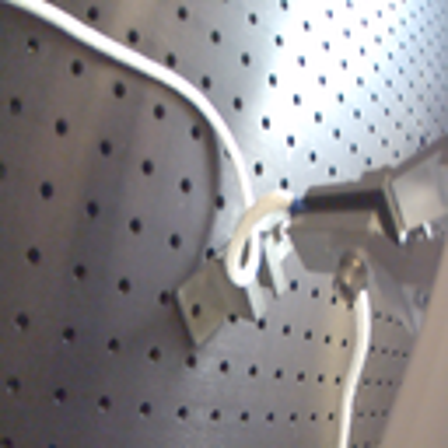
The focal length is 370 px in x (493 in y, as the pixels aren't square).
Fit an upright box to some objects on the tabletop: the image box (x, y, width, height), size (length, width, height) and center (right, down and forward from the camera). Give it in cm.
1. gray metal bracket: [178, 259, 88, 87], [3.7, 2.9, 2.9], [-0.2, 3.3, 20.7] cm

